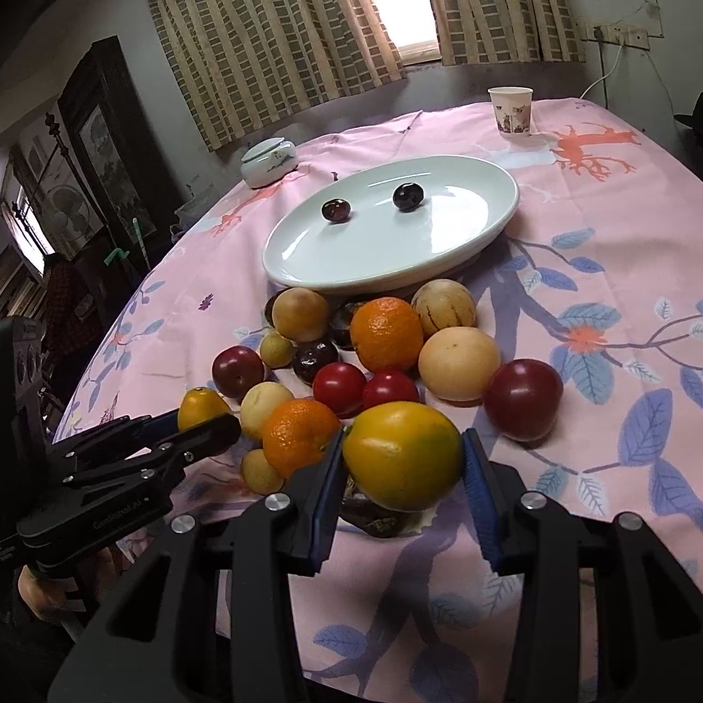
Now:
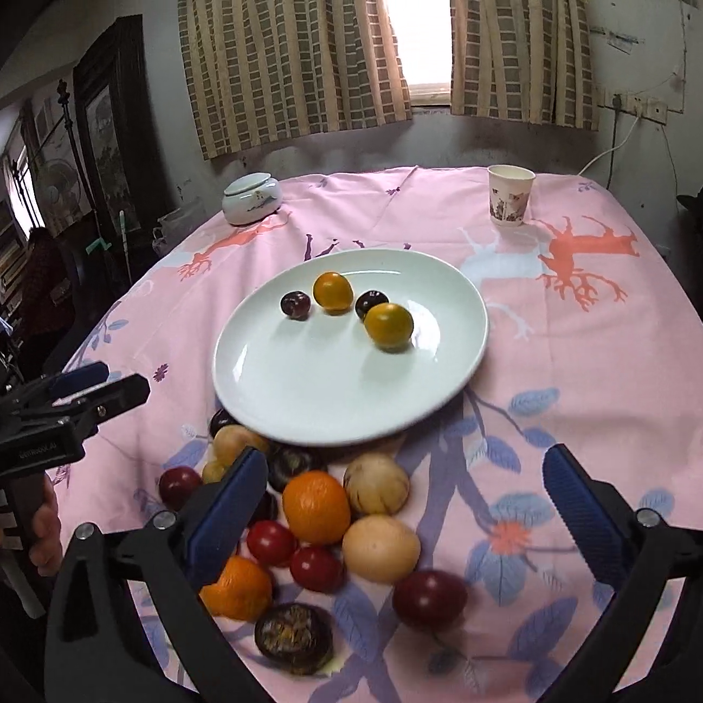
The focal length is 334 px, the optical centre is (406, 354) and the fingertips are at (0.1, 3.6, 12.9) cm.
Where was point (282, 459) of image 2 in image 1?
[344, 311]
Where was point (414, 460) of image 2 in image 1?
[475, 294]
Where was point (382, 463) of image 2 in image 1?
[447, 281]
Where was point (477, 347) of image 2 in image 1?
[512, 199]
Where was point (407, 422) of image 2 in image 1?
[464, 246]
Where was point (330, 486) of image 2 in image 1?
[400, 305]
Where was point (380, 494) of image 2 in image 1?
[450, 303]
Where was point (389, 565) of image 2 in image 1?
[473, 366]
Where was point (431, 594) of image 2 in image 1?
[523, 382]
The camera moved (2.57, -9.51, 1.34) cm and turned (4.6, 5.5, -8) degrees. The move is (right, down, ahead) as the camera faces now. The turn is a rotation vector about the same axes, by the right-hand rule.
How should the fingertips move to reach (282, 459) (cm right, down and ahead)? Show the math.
Same point in image 1: (344, 311)
Lens distortion: too large to triangulate
Depth by eye ≈ 21.8 cm
Right of the camera ≈ -8.8 cm
Down from the camera ≈ 7.5 cm
Offset = (right, down, depth) - fingertips = (-8.8, 7.5, 21.8) - (0.1, 3.6, 12.9) = (-8.9, 3.9, 8.9) cm
Between the fingers? no
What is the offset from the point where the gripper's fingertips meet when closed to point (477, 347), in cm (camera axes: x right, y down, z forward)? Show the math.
Same point in image 1: (512, 199)
Lens distortion: too large to triangulate
Depth by eye ≈ 25.9 cm
Right of the camera = (x - centre x) × depth / focal length = (477 - 406) × 25.9 / 334 = 5.5 cm
Down from the camera = (y - centre y) × depth / focal length = (347 - 354) × 25.9 / 334 = -0.5 cm
Offset = (right, down, depth) - fingertips = (5.5, -0.5, 25.9) - (0.1, 3.6, 12.9) = (5.4, -4.1, 13.0) cm
Between the fingers? no
